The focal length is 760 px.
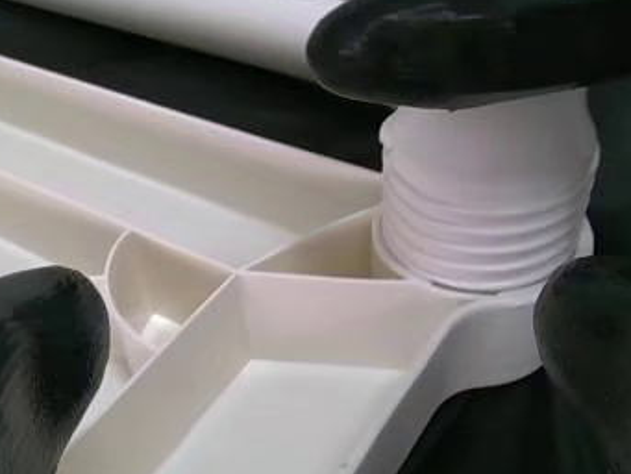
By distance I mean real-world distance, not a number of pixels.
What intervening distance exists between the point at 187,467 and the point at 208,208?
0.09 metres

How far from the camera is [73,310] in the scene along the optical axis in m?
0.09

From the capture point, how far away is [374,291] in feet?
0.57

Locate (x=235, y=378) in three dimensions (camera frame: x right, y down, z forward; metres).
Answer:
(-0.019, 0.035, 0.183)

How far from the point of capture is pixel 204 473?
163 millimetres

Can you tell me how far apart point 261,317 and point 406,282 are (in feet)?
0.12

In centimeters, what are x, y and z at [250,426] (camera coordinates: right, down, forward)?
(-1.5, 4.4, 17.2)

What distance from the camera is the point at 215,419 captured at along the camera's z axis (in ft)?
0.57

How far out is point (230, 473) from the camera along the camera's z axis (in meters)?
0.16

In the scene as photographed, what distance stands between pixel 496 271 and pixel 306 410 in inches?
2.10

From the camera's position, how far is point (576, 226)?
0.17 m

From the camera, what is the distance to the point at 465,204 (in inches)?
6.41

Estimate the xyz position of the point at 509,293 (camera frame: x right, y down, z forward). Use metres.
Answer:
(0.043, 0.013, 0.172)

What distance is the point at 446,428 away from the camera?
0.17 metres

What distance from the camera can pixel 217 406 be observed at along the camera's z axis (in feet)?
0.58

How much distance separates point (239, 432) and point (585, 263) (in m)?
0.10

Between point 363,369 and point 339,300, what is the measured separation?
1.8cm
